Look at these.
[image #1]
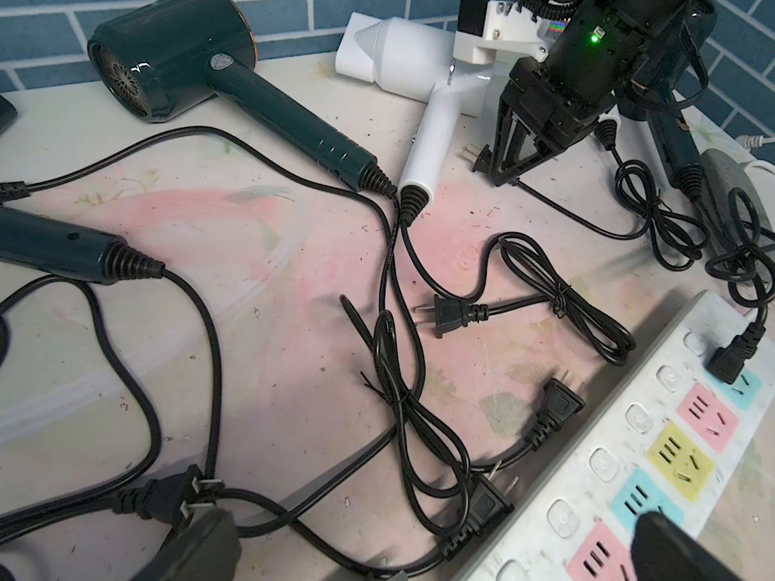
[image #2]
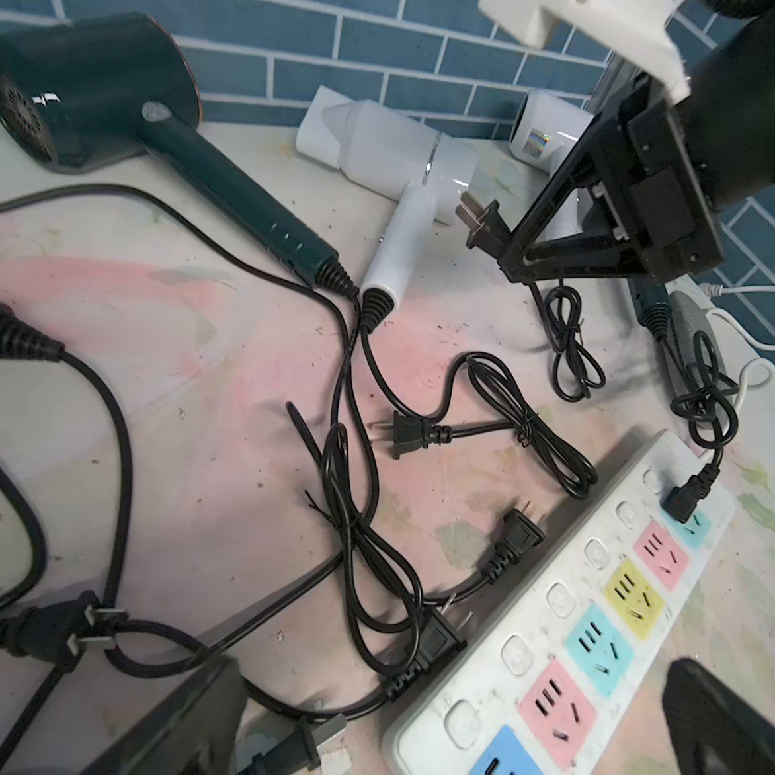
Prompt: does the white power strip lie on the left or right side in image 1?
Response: right

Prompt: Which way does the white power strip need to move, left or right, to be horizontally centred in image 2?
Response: left

